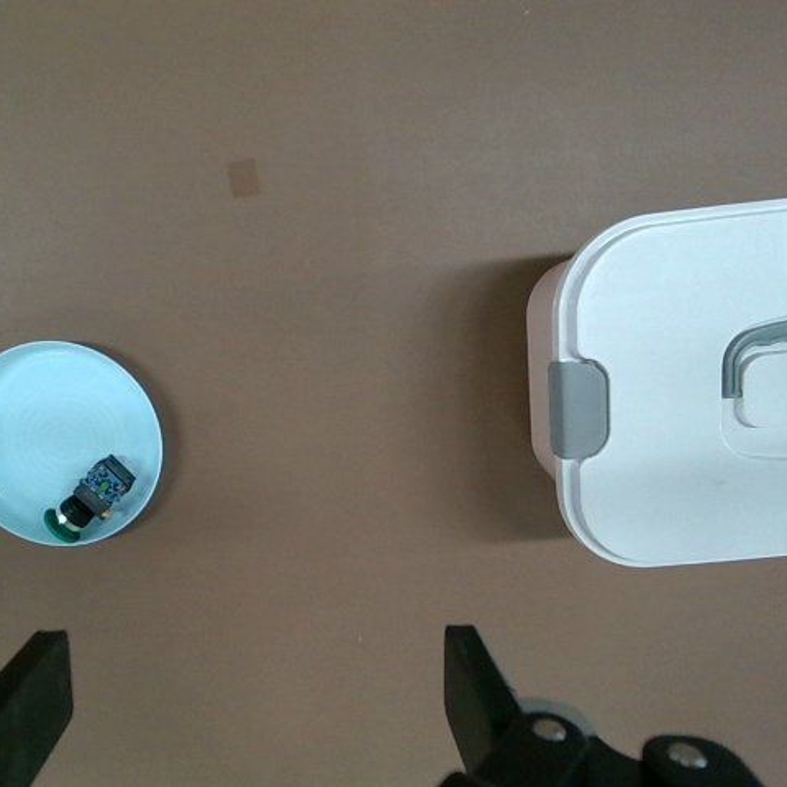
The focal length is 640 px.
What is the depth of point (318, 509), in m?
0.58
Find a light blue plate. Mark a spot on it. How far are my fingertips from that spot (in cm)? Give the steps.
Where the fingertips would meet: at (262, 640), depth ~ 16.4 cm
Light blue plate: at (46, 409), depth ~ 56.5 cm
Ahead = object depth - fingertip depth = 56.5 - 16.4 = 40.1 cm
Right of the fingertips ~ -21.7 cm
Down from the fingertips ~ -5.5 cm
Total distance = sqrt(ahead**2 + right**2 + down**2) = sqrt(40.1**2 + (-21.7)**2 + (-5.5)**2) = 45.9 cm
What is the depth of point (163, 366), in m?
0.56
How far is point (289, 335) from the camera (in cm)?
55.5
